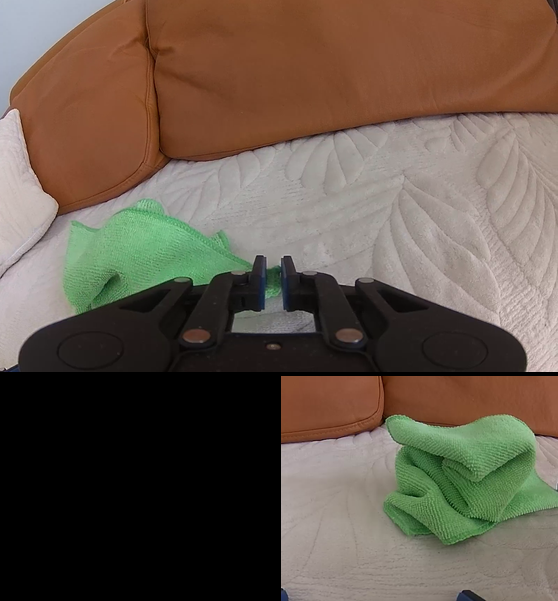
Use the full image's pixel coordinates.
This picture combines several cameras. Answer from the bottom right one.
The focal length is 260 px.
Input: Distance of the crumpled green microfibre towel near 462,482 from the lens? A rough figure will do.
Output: 177 millimetres
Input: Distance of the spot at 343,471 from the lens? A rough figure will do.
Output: 261 millimetres
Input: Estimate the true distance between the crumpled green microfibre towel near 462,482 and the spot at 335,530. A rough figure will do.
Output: 95 millimetres
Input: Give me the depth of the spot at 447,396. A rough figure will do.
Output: 406 millimetres
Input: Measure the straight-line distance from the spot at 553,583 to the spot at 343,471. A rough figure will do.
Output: 215 millimetres
